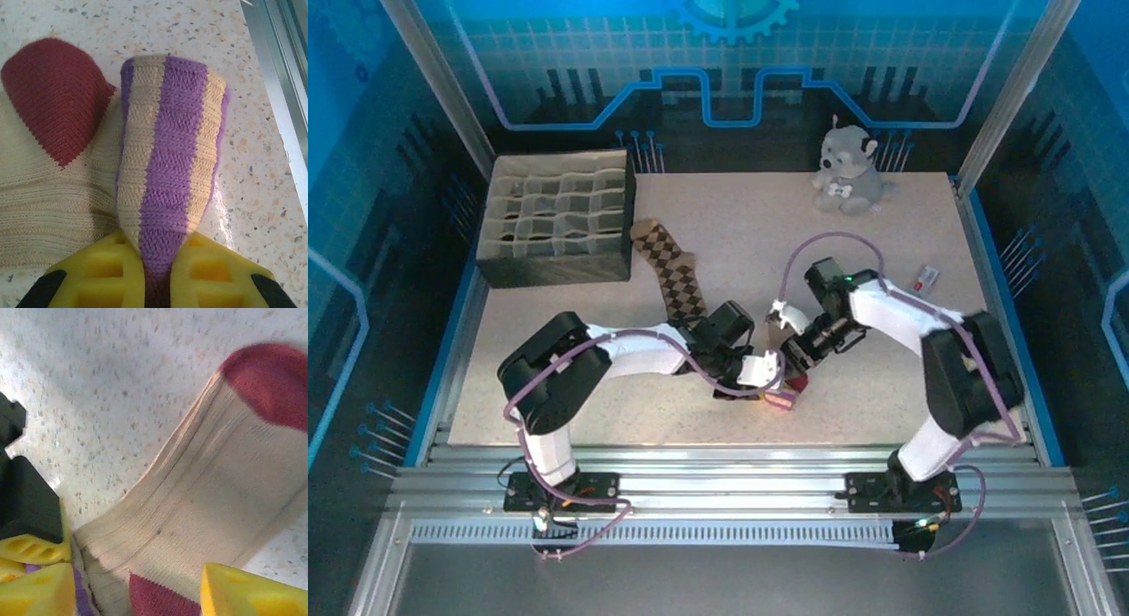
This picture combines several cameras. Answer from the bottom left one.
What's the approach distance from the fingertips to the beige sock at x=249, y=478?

About 0.086 meters

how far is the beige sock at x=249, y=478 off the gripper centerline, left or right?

Right 0.065 meters

